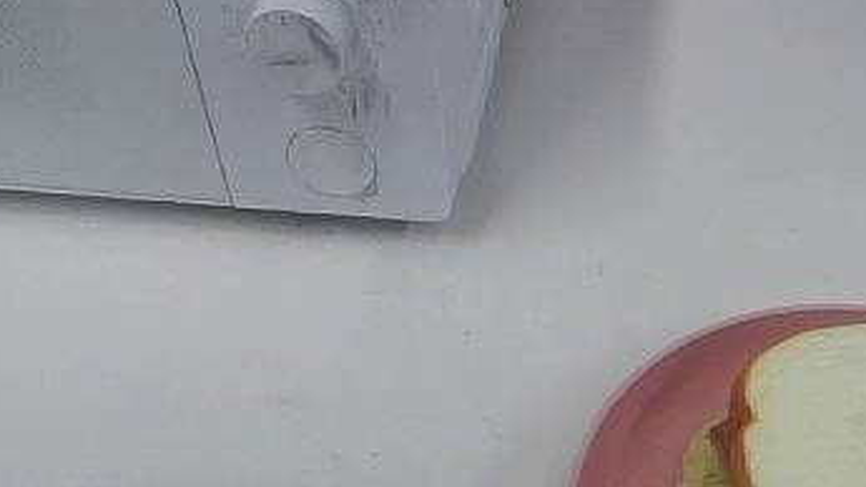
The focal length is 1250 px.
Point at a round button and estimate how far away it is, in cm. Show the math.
Location: (327, 159)
Endpoints: (289, 163), (375, 163)
Apparent size = 375 - 289 = 86 px
Actual size ≈ 3.5 cm
Distance = focal length × actual size / apparent size = 1250 × 3.5 / 86 = 50.9 cm
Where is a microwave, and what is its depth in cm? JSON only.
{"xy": [232, 16], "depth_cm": 45.6}
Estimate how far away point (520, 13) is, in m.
0.66
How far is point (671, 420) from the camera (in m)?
0.46
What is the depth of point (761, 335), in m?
0.47
